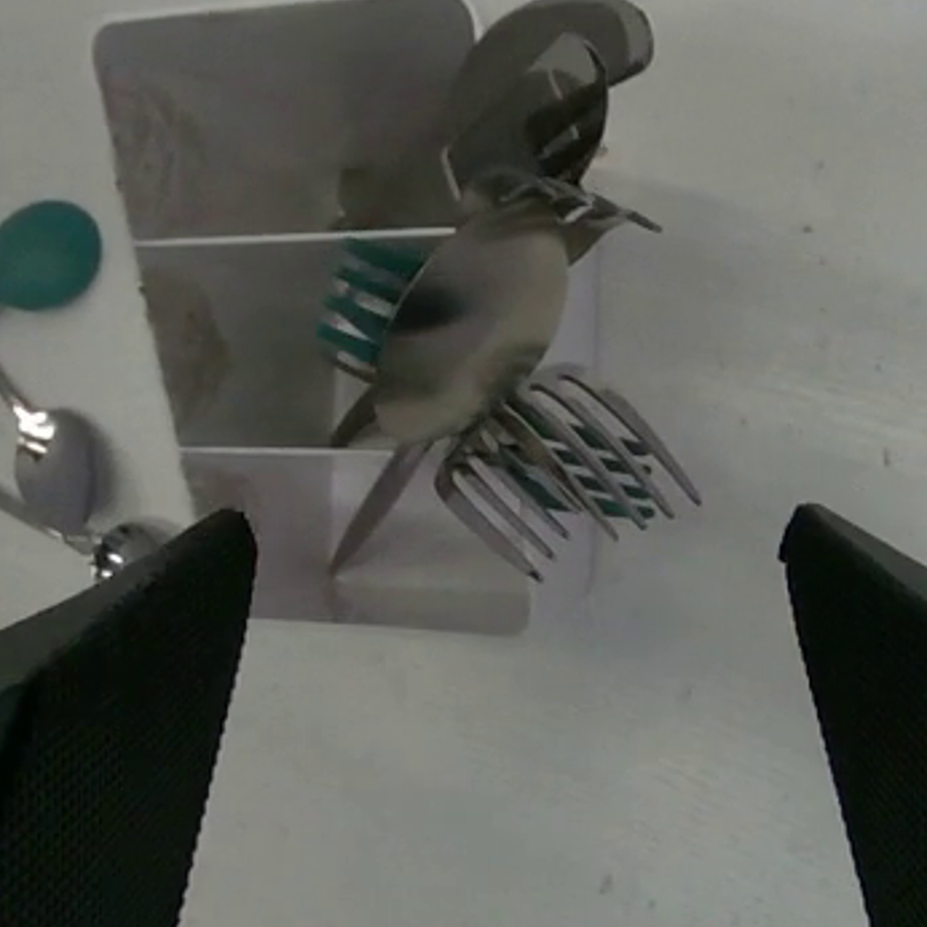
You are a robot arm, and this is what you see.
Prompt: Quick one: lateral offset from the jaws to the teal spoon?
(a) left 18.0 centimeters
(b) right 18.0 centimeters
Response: (a) left 18.0 centimeters

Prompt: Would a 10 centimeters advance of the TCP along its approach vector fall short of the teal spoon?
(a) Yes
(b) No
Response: (a) Yes

